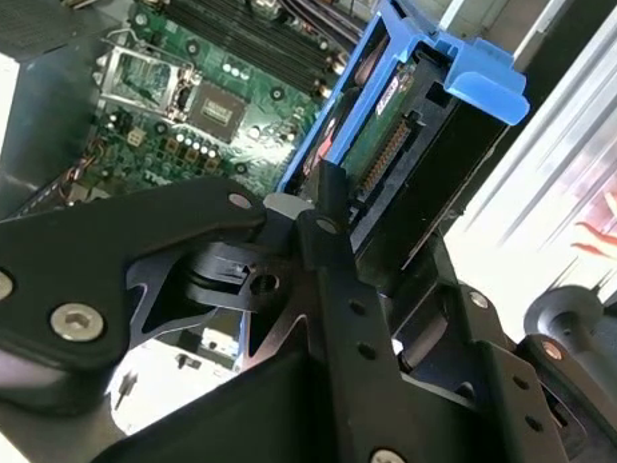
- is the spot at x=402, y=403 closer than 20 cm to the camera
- Yes
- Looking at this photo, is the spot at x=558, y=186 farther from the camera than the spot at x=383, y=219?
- Yes
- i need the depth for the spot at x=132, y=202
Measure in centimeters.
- Approx. 9.6 cm
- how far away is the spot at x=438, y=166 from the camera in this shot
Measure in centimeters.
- Approx. 13.1 cm
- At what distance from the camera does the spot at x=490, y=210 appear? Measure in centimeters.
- Approx. 49.2 cm
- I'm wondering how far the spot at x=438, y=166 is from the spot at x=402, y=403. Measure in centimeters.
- Approx. 7.2 cm
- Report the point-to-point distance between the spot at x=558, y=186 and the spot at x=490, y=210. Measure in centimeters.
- Approx. 6.4 cm
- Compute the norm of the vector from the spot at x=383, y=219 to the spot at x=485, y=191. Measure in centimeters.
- Approx. 37.8 cm
